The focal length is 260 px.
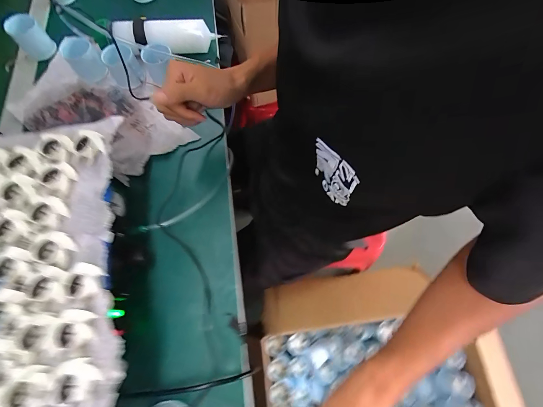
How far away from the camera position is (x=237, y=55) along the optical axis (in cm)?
76.3

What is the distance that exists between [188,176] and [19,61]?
435 mm

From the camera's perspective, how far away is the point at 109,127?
1.090 ft

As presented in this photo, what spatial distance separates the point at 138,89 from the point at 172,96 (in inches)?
9.83

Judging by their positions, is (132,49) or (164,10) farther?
(164,10)

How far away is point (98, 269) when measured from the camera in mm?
275

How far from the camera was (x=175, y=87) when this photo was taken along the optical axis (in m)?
0.30

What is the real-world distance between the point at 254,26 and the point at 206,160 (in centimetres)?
34.6

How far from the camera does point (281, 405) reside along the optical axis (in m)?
0.68

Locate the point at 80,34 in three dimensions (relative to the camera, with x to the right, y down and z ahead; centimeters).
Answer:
(-35.1, -31.0, 47.4)

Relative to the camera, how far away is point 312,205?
49.9 cm

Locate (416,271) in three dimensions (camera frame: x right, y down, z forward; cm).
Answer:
(42.3, 20.0, 75.4)

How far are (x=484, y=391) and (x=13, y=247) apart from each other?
910mm

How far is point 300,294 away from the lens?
734mm

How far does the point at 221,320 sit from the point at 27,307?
0.21m

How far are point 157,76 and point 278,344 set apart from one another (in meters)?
0.70

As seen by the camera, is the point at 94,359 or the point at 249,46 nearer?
the point at 94,359

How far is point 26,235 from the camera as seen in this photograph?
0.29 m

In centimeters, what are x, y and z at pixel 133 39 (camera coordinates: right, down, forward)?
(-24.9, -29.7, 46.5)

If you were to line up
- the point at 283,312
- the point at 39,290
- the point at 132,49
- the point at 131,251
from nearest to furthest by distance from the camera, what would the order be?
1. the point at 39,290
2. the point at 131,251
3. the point at 132,49
4. the point at 283,312

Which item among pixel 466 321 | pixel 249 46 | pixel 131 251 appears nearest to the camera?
pixel 466 321

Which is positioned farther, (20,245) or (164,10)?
(164,10)

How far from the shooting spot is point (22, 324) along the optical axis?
0.26m
